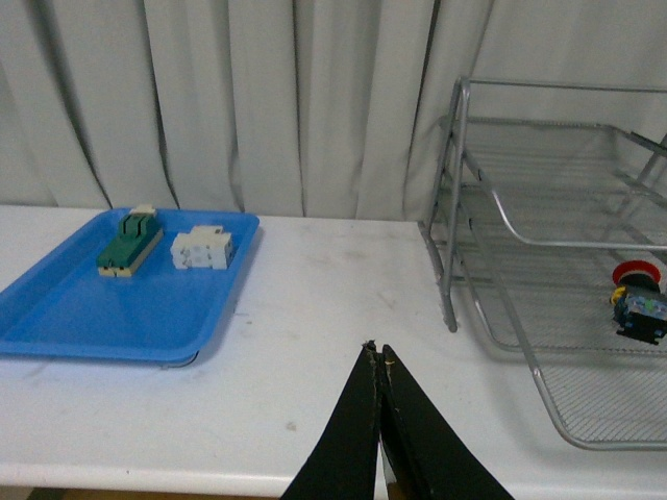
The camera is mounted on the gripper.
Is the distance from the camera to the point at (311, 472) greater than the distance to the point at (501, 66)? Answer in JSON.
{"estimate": false}
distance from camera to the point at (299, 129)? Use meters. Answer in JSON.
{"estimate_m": 0.649}
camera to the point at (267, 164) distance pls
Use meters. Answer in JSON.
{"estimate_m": 0.670}
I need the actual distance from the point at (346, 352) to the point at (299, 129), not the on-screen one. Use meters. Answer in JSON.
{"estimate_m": 0.363}
